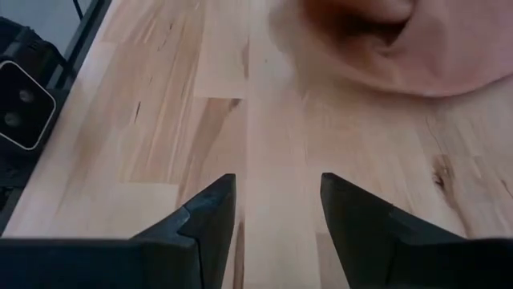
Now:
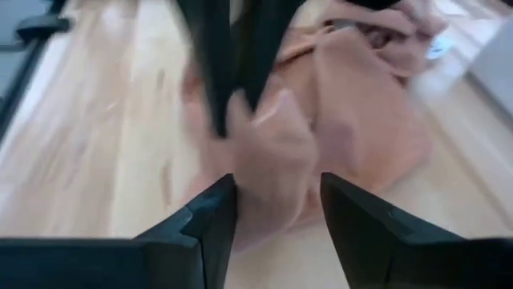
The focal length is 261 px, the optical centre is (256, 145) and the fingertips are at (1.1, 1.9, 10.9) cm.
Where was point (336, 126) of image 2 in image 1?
[428, 19]
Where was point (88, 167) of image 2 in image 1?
[180, 30]
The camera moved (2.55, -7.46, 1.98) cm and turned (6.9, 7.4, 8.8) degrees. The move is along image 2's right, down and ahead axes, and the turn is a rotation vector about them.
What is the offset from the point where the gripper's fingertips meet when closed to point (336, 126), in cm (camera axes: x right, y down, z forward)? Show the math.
In image 1: (428, 19)
Lens distortion: small
With the camera's turn undone = (428, 19) rotated by (-6.9, -7.4, -8.8) degrees = (360, 43)
Shift in y = 43 − 126 = -83 px
Pixels from centre = 43 − 145 = -102 px
Depth = (focal length × move down − pixels from centre × move ahead) / shift = (261 × (-7.46) − (-102) × 1.98) / (-83) = (-1947.06 − (-201.96)) / (-83) = -1745.1 / (-83) = 21.0 cm
Right of the camera = (x − centre x) × depth / focal length = (336 − 256) × 21.0 / 261 = 6.4 cm
Down from the camera = (y − centre y) × depth / focal length = (126 − 145) × 21.0 / 261 = -1.5 cm
Offset = (right, down, depth) − fingertips = (6.4, -1.5, 21.0) − (1.1, 1.9, 10.9) = (5.3, -3.4, 10.1) cm
Would closing now pinch that exact spot? no
